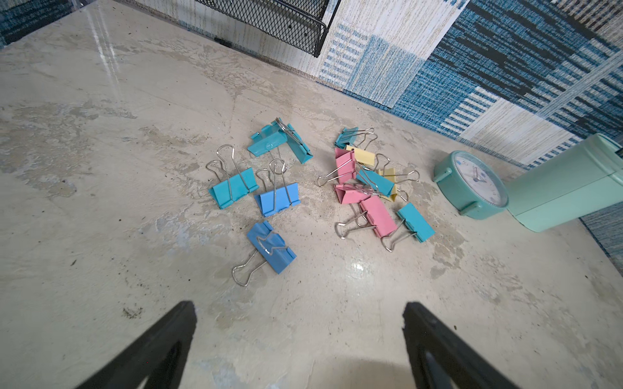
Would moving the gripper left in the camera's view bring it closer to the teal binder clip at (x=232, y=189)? Yes
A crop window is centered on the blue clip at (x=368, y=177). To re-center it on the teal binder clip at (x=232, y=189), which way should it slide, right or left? Left
